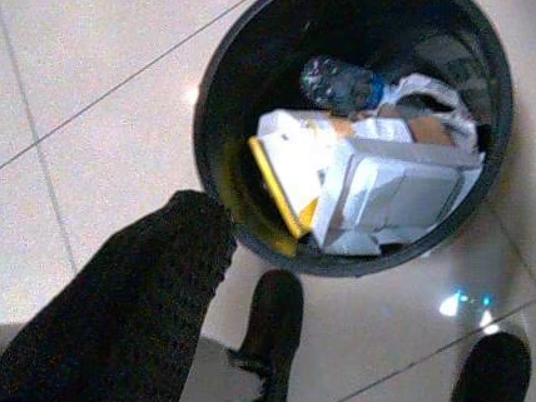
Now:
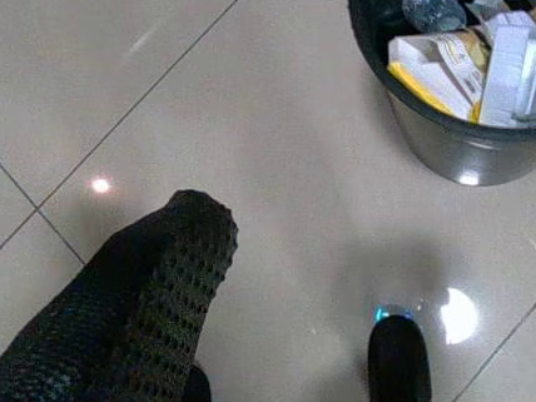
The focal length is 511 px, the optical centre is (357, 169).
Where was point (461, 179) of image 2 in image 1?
hidden
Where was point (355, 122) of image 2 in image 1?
hidden
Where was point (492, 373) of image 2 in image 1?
out of view
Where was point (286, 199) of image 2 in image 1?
hidden
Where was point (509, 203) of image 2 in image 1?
[394, 280]
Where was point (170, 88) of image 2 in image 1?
[156, 71]
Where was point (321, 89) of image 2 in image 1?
hidden
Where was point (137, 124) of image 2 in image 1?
[122, 95]
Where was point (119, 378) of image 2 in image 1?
on the gripper
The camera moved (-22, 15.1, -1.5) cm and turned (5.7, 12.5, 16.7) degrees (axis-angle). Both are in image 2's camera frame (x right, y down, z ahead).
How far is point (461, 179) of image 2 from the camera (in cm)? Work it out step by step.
Same point in image 1: hidden, so can't triangulate
Depth ≈ 59.0 cm
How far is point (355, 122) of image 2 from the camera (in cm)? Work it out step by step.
Same point in image 1: hidden, so can't triangulate
Depth ≈ 64.7 cm
